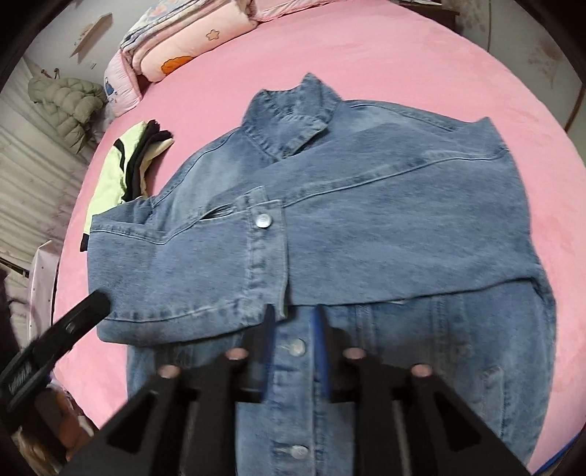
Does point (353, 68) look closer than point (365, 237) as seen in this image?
No

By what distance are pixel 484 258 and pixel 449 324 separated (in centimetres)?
6.8

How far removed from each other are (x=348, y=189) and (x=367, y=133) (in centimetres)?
8.7

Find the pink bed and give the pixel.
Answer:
(403,55)

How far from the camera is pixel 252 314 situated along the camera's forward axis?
7.80 inches

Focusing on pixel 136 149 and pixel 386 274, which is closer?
pixel 386 274

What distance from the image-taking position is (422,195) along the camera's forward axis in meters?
0.190

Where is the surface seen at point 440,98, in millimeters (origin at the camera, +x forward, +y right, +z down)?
(232, 226, -237)

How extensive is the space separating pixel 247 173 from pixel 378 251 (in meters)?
0.194

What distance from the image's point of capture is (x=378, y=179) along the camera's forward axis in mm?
212

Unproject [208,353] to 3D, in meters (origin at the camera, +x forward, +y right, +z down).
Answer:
(0.210, -0.093, 0.110)

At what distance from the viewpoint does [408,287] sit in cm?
16.9

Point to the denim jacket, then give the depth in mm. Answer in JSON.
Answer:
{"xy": [330, 226], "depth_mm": 213}

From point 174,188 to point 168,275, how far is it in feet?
0.548

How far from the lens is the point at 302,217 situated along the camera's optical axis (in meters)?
0.226

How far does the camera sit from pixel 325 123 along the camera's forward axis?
25.2 centimetres

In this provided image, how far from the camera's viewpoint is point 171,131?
442 mm

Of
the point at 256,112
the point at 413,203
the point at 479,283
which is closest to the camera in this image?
the point at 479,283

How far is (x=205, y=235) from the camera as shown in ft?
0.833

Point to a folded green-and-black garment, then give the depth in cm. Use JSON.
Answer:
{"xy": [121, 165], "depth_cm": 34.8}
